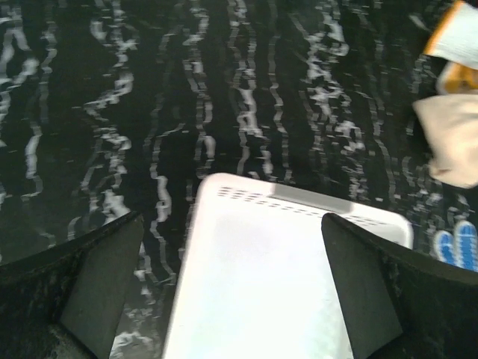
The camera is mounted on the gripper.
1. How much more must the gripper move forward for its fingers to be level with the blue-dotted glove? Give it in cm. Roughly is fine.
10 cm
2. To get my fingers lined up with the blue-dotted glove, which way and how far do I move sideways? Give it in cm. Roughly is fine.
Right by 29 cm
